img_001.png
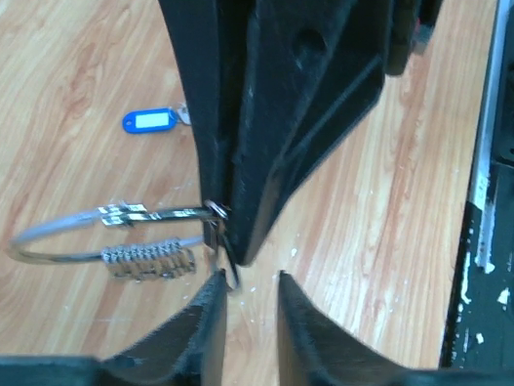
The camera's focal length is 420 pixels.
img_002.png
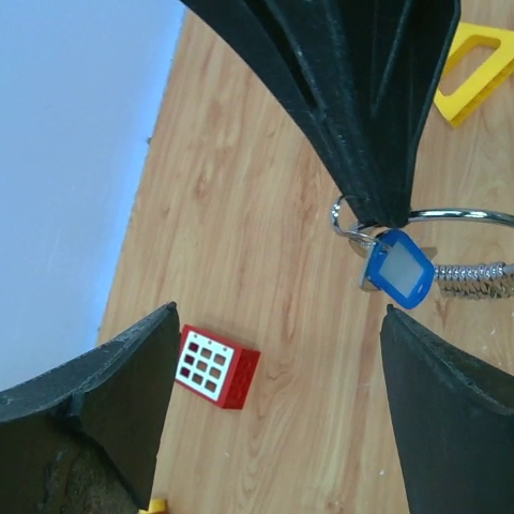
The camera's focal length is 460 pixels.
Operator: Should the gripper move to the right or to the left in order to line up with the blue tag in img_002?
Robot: Right
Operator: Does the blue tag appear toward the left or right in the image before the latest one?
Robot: Left
